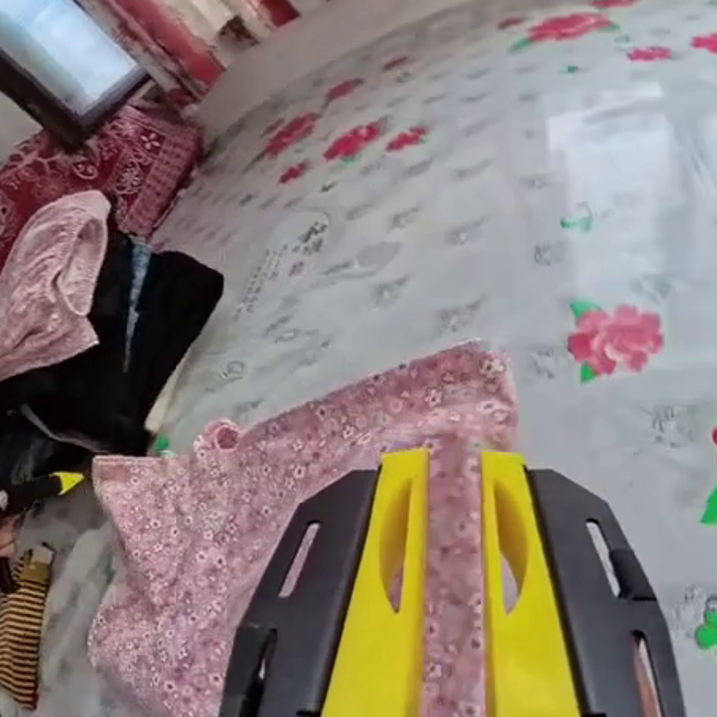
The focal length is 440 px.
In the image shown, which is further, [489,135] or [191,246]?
[191,246]

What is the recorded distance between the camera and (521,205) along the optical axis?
1.645ft

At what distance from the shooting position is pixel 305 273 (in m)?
0.68

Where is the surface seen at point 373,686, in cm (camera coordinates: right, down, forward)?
(0.1, 4.9, 5.6)

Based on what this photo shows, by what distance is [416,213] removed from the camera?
60.9 cm

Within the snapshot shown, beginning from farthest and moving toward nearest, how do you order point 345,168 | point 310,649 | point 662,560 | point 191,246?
point 191,246, point 345,168, point 662,560, point 310,649

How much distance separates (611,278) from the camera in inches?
14.68

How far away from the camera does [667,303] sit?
327 mm

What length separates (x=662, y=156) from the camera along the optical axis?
43.5 cm

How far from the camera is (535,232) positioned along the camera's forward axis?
1.512 feet

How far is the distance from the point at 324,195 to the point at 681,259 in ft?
2.06

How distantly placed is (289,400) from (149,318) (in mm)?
318

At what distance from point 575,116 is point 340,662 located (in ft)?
2.35

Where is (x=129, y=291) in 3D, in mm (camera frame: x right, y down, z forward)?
(-354, -116, 660)

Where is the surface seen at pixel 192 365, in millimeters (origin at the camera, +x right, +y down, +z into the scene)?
(-280, 3, 740)

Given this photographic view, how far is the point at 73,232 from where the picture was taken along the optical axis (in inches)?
20.43

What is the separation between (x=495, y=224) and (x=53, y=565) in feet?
3.20

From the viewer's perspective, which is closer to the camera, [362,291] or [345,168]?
[362,291]

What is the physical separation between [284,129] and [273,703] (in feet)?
4.81

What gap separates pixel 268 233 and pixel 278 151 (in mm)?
462

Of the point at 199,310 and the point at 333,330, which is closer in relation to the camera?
the point at 333,330

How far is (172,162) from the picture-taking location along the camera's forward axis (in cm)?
157.0

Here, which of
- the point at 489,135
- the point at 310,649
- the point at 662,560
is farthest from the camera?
the point at 489,135
